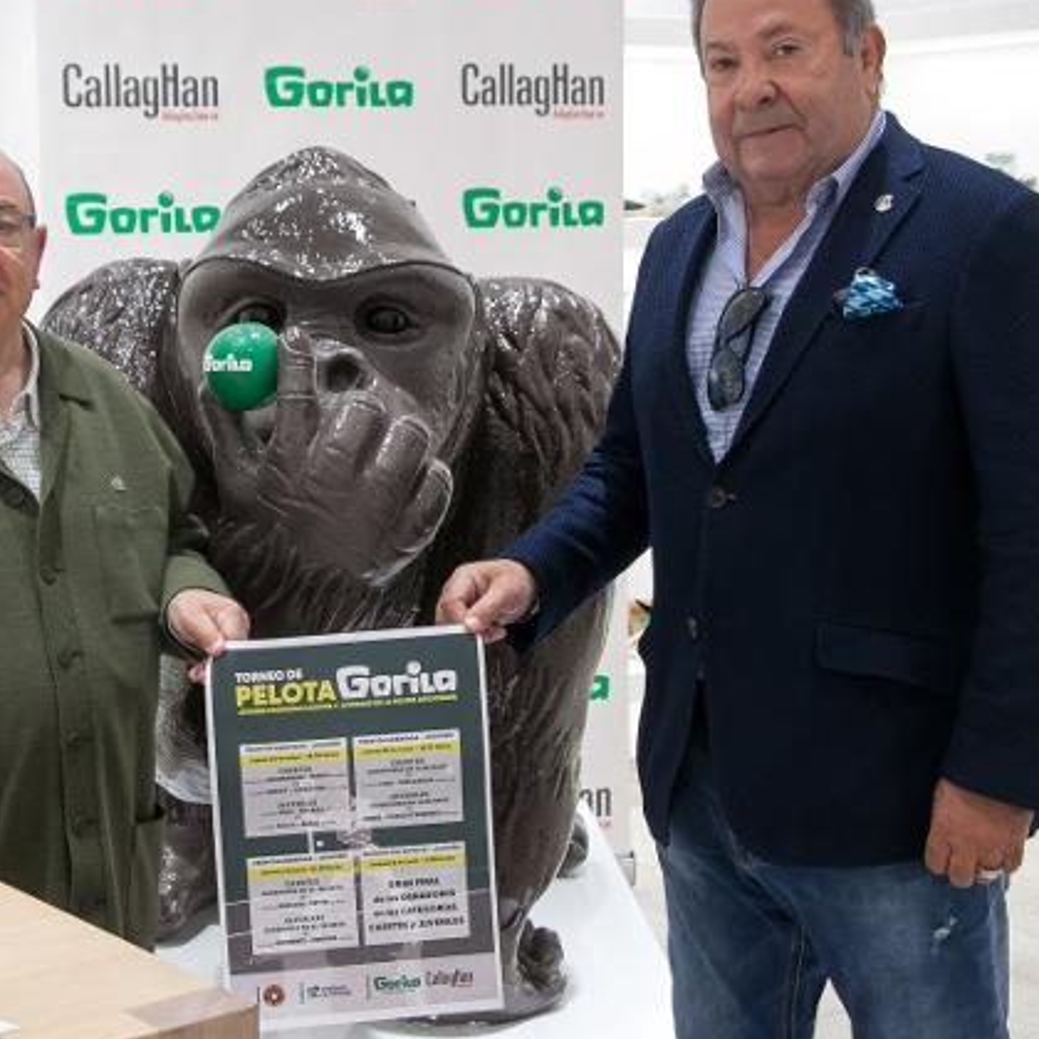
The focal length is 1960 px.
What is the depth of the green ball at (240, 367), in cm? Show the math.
Opposite edges: (240, 322), (240, 413)
Actual size: about 11.2 cm
Size in the image = 413 - 322 = 91 px
Depth = focal length * actual size / size in the image = 1960 * 11.2 / 91 = 241.2 cm
